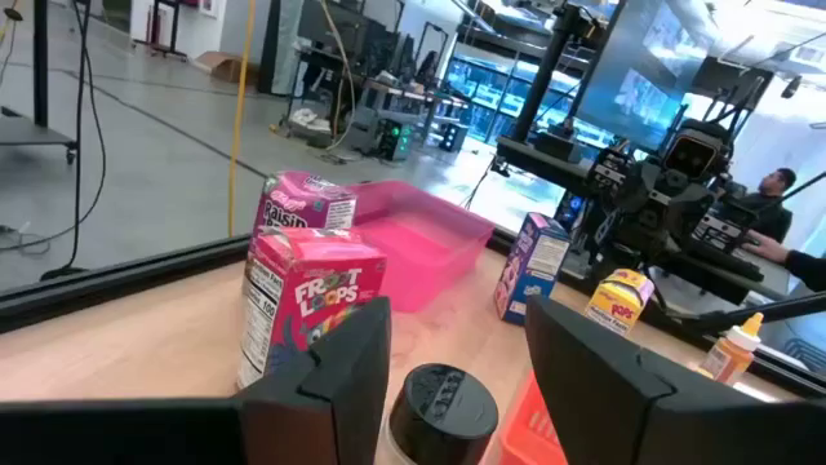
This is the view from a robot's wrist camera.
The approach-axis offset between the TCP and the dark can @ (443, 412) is 30 millimetres.
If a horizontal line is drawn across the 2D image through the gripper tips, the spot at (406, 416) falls below it.
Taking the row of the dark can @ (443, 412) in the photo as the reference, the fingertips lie above it.
